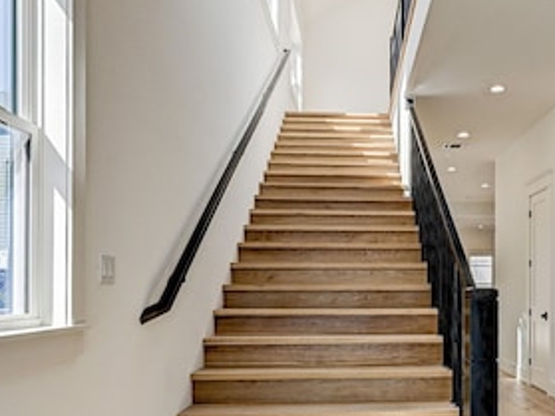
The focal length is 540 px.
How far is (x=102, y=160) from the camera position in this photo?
199cm

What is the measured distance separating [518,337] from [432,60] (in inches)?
153

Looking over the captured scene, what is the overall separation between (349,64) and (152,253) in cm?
903

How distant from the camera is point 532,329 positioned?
5.63 meters

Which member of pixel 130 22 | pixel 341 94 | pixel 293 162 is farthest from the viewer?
pixel 341 94

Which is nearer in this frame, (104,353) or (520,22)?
(104,353)

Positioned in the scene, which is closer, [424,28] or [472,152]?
[424,28]

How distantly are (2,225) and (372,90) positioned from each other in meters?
9.68

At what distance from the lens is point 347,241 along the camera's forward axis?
4.20 meters

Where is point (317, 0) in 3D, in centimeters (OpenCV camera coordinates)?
(86, -373, 1066)

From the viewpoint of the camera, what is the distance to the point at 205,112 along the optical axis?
3265mm

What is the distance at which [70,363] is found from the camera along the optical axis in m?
1.69

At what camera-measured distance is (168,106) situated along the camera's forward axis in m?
2.66

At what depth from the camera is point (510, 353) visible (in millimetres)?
6644

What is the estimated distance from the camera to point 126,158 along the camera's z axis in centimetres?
219

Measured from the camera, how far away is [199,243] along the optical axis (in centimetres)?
279

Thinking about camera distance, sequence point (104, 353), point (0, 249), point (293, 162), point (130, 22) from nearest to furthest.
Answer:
point (0, 249) < point (104, 353) < point (130, 22) < point (293, 162)

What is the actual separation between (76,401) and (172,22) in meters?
1.76

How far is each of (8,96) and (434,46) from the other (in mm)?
3192

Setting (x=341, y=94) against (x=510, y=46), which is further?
(x=341, y=94)

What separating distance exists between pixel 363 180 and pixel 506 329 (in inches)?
126

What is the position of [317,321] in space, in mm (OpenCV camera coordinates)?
(260, 714, 3320)

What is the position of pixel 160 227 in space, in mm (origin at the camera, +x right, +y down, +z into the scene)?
(-483, 105, 2511)
